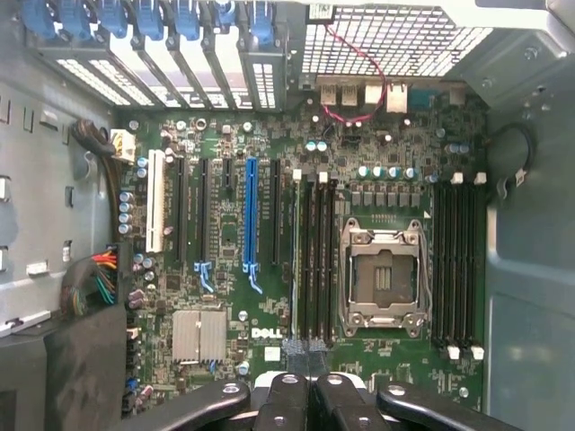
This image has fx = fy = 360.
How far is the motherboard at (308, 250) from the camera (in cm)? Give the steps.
Real span ≈ 30.6 cm
Endpoints: (135, 250), (483, 250)
Span in pixels = 483 - 135 = 348 px
Distance = focal length * real span / span in pixels = 360 * 30.6 / 348 = 31.7 cm
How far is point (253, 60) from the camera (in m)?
0.212
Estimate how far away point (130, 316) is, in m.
0.302
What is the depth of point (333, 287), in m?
0.309
